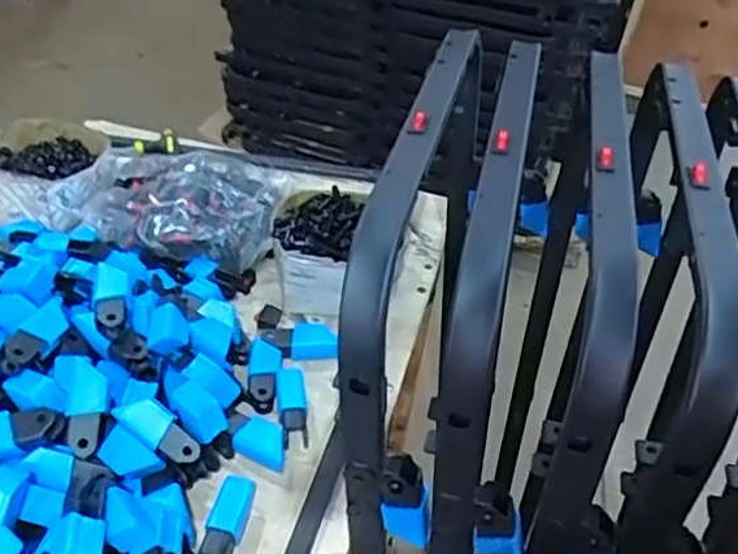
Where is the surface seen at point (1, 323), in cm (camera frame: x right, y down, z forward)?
(-35.8, 4.5, 70.6)

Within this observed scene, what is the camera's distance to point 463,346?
0.492 metres

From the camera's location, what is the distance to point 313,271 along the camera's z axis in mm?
846

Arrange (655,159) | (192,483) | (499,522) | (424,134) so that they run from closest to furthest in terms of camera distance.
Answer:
(499,522) < (424,134) < (192,483) < (655,159)

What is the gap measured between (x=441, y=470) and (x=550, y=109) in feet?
7.123

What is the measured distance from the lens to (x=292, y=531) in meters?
0.663

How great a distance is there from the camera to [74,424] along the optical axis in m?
0.638

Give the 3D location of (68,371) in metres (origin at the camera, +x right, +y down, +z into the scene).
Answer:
(-0.279, 0.087, 0.671)

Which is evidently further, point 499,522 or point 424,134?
point 424,134

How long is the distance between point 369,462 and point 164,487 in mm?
228

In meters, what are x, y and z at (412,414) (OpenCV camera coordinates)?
(0.068, 0.215, 1.141)

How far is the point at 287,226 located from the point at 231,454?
1.011 ft

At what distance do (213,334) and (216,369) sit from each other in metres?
0.050

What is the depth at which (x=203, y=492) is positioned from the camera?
26.97 inches

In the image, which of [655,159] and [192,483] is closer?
[192,483]

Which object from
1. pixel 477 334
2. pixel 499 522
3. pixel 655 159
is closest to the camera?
pixel 477 334

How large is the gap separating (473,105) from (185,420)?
1.819ft

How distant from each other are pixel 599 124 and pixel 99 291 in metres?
0.616

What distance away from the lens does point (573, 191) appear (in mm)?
1005

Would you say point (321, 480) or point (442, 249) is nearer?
point (321, 480)

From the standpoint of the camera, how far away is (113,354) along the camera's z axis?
0.724 metres

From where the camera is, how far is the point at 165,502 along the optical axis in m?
0.634

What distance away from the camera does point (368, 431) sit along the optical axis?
52.9 centimetres
